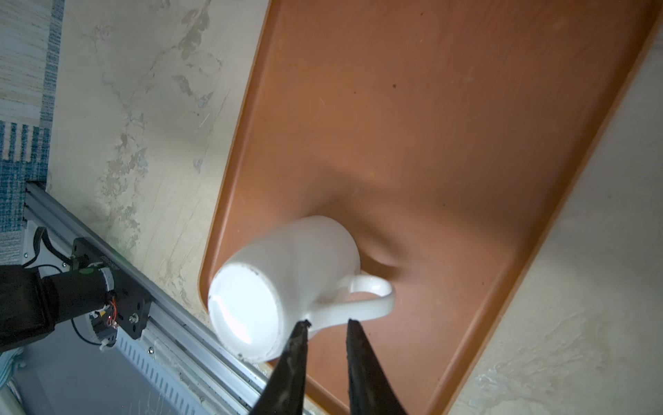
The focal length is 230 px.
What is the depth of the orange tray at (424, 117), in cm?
18.5
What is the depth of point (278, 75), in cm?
23.0
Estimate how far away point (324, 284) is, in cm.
14.8
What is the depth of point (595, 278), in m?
0.151
